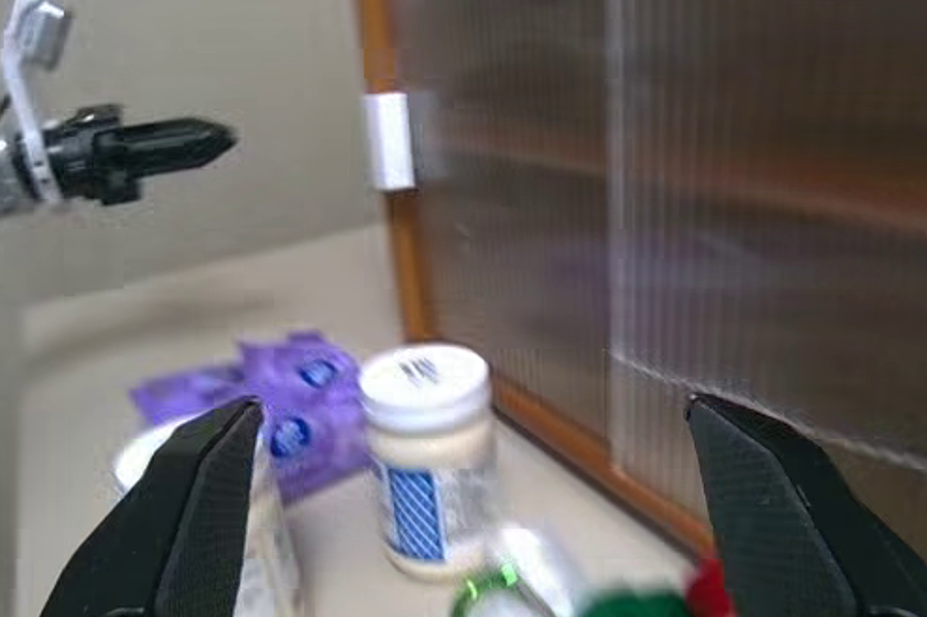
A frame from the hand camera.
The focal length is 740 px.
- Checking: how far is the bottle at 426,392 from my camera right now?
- 29.6 centimetres.
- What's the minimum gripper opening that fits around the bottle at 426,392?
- 5.1 centimetres.
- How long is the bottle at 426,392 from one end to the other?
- 10.2 centimetres.
